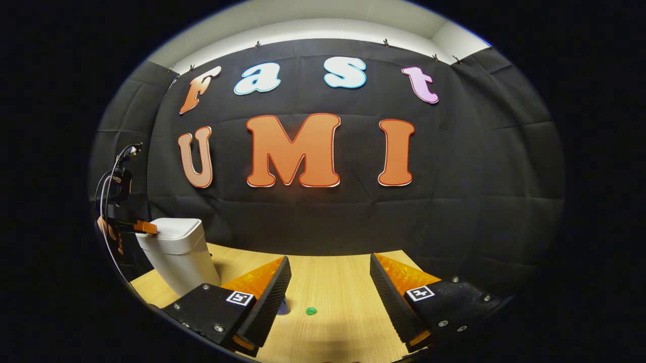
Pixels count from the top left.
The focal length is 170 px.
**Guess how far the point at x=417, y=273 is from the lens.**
8.9 cm

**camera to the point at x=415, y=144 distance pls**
57.1 cm

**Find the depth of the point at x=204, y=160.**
57.1 cm

